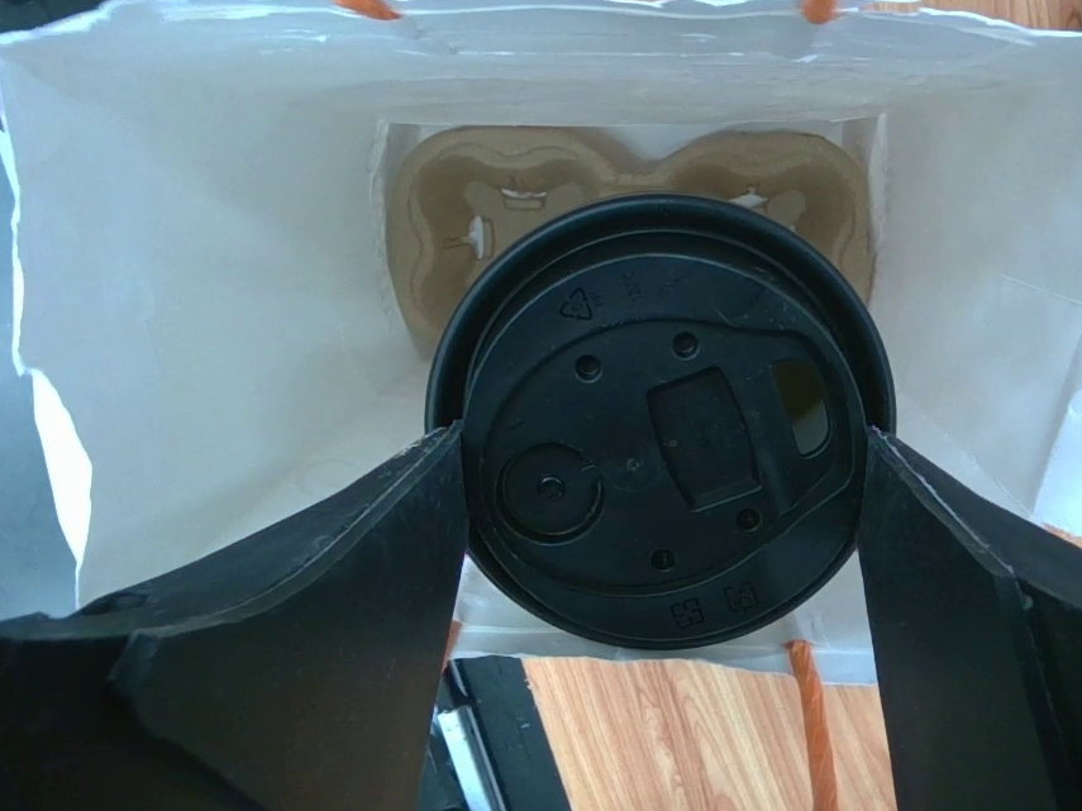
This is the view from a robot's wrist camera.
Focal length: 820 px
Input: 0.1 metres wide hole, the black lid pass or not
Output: Yes
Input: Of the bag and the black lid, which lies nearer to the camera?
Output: black lid
